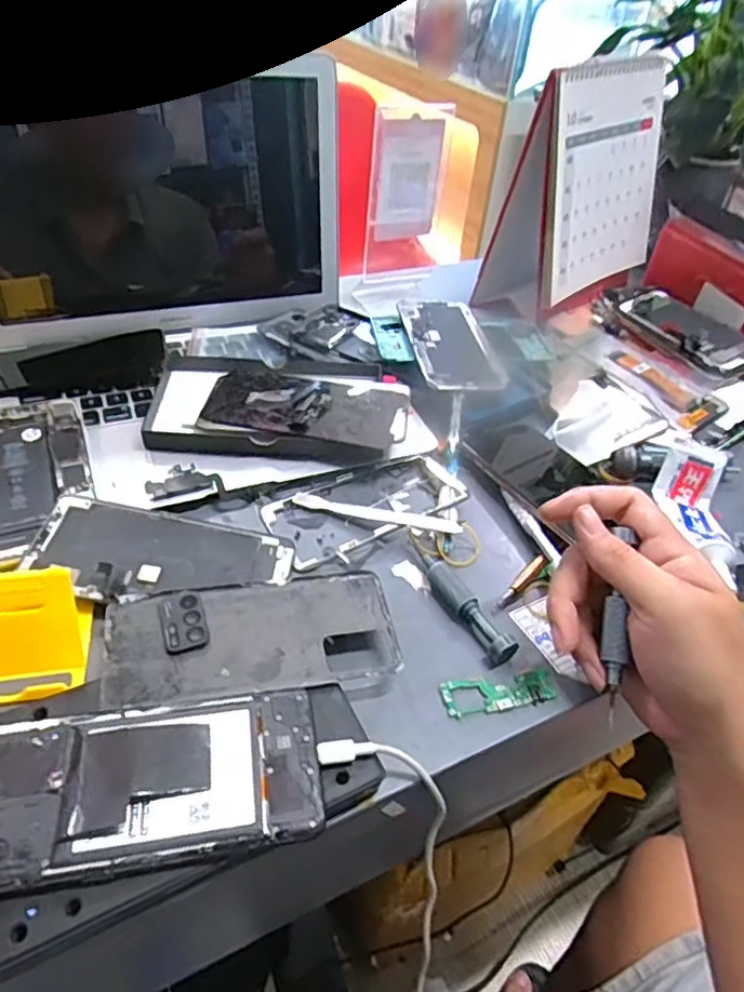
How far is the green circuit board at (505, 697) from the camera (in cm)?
35.7
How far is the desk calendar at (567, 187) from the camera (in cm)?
66.7
